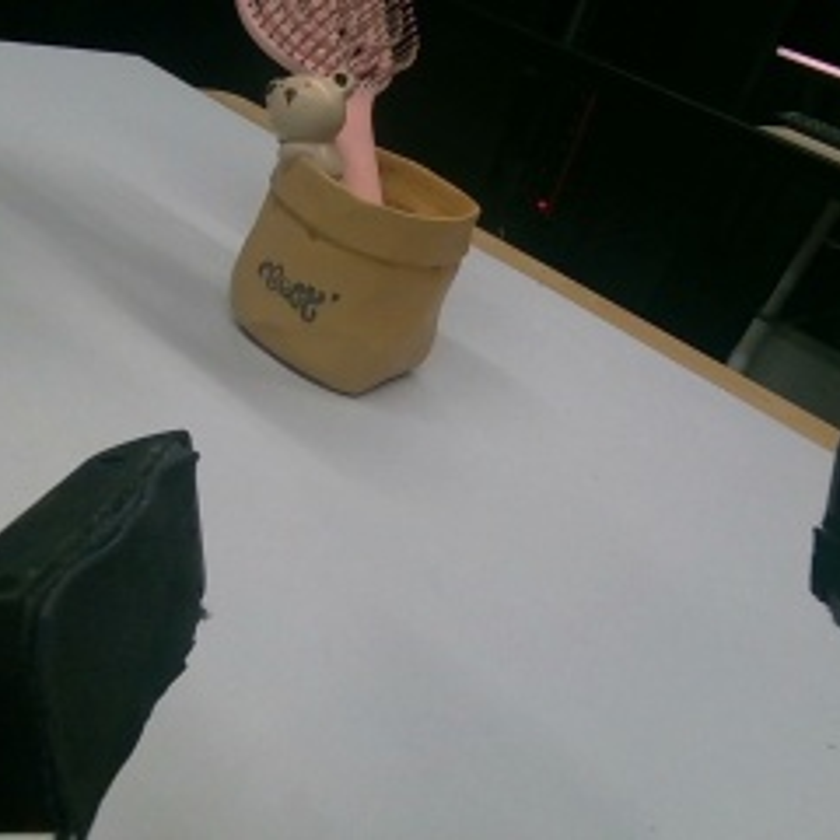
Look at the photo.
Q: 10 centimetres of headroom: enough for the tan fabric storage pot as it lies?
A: yes
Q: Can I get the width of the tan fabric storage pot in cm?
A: 7.7
